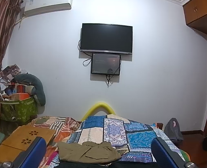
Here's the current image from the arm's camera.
* **more remote of the blue patchwork bedspread located at (137, 138) and the spot at (183, 118):** the spot at (183, 118)
* **farther target (the spot at (32, 117), the spot at (99, 133)):** the spot at (32, 117)
* **depth of the spot at (99, 77):** 5.9 ft
* **lens-to-spot at (141, 112) distance:** 6.1 ft
* **measured depth of the spot at (186, 62):** 5.9 ft
* **the blue patchwork bedspread located at (137, 138) distance from the spot at (99, 133):** 0.9 ft
* **sensor-to-spot at (183, 165) distance:** 0.2 ft
